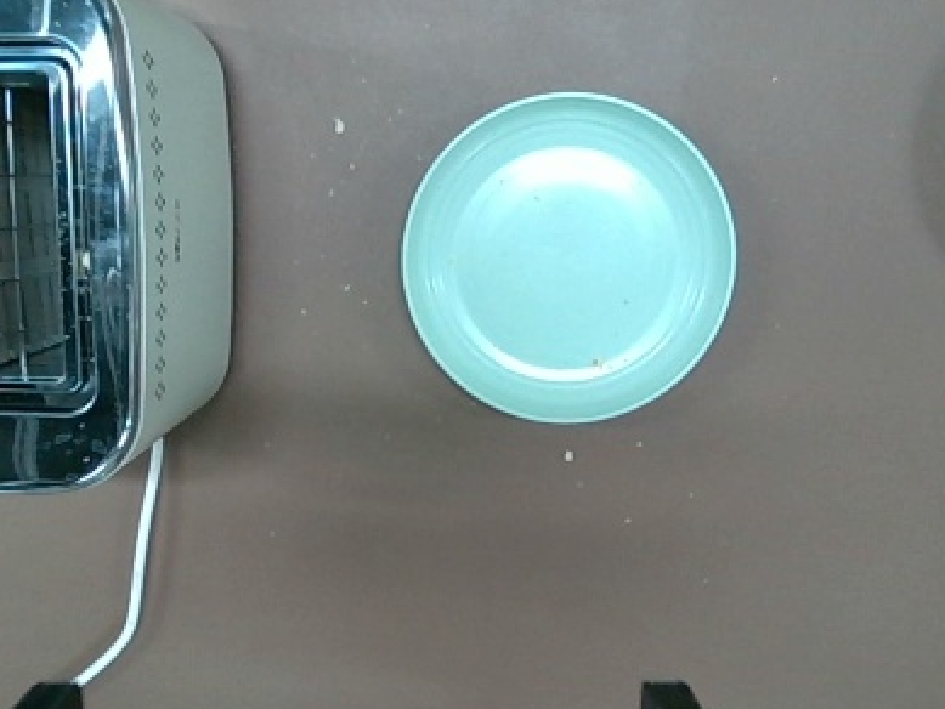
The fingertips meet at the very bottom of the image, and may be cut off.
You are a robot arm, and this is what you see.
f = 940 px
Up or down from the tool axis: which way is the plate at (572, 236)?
Go up.
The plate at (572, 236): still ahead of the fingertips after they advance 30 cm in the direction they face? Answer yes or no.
yes
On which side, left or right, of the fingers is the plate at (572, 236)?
Easy: right.
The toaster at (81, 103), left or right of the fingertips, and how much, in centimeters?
My estimate is 14.1 cm left.
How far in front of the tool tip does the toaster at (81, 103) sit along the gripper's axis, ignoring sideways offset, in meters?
The toaster at (81, 103): 0.259 m.
